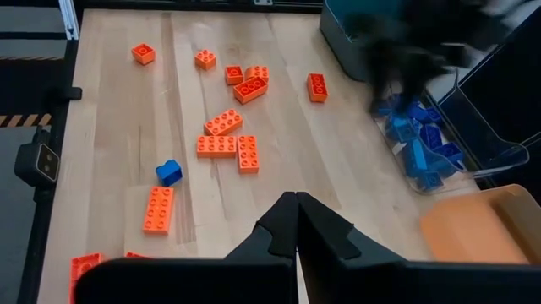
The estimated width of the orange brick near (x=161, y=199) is 0.033 m.
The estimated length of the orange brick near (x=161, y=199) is 0.064 m.
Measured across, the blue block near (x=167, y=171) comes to 0.034 m.
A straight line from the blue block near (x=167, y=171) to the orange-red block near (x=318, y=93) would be 0.331 m long.
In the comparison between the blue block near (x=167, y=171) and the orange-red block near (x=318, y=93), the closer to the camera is the blue block.
